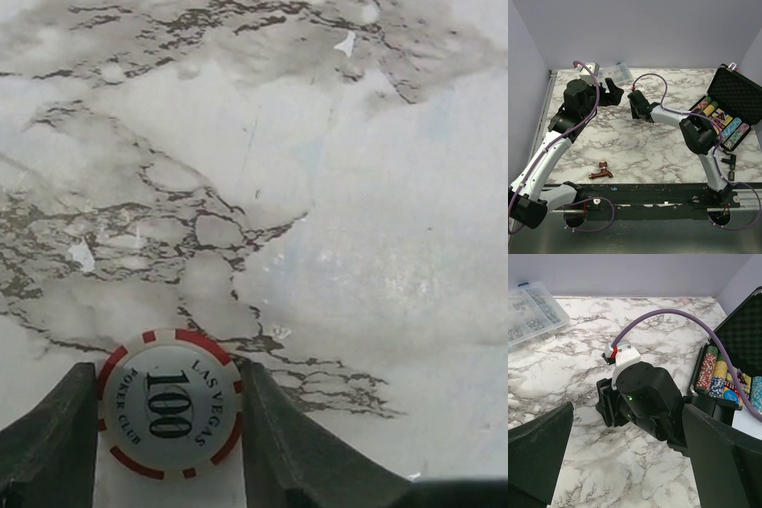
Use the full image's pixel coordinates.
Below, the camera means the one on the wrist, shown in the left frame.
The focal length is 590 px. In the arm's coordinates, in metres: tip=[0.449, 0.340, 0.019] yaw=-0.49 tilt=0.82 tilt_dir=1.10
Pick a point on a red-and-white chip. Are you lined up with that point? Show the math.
Red-and-white chip: pixel (171, 404)
Spot straight below the gripper: (172, 378)
Error right in the image ≈ -0.001 m
Error up in the image ≈ -0.006 m
Image right, in the arm's axes = (cos(yaw), sin(yaw)) = (cos(-0.49), sin(-0.49)) = (0.882, -0.471)
Image up, in the arm's axes = (-sin(yaw), cos(yaw)) = (0.471, 0.882)
Move = error right × image right + error up × image up = -0.001 × (0.882, -0.471) + (-0.006) × (0.471, 0.882) = (-0.004, -0.005) m
New position = tip + move = (0.449, 0.340) + (-0.004, -0.005) = (0.445, 0.335) m
Length of the move = √((-0.004)² + (-0.005)²) = 0.006 m
Lined up (within 0.02 m)? 0.006 < 0.02, so yes
